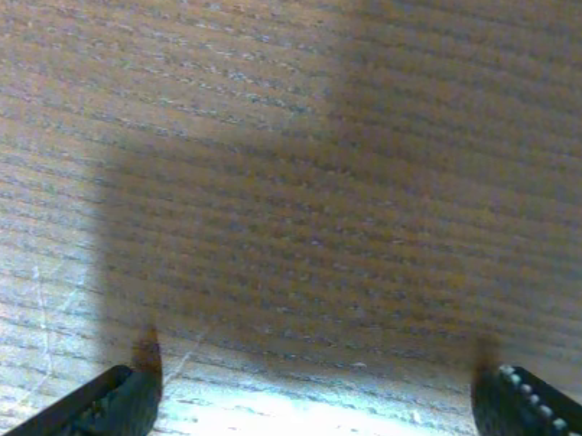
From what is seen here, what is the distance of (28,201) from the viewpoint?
0.304ft

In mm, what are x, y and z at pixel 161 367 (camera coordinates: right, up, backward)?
(-26, -31, -97)

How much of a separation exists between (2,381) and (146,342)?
3.1 cm

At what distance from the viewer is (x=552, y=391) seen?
7.8cm

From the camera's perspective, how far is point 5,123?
9.1 centimetres

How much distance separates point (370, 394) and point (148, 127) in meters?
0.069

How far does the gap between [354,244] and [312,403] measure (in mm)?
35

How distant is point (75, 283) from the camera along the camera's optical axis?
95mm

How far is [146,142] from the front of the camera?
3.54 inches

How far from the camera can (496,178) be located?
88 mm

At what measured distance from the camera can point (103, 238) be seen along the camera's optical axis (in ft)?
0.305

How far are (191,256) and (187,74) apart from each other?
34 millimetres

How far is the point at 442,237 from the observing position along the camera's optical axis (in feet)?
0.297

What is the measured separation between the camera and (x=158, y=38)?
8.7 centimetres

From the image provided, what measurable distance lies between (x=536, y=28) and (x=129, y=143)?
7.9 centimetres

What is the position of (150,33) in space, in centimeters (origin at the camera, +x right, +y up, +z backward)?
(-2.5, 3.3, -8.7)

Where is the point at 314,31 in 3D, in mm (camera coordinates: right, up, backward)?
(4, 34, -86)
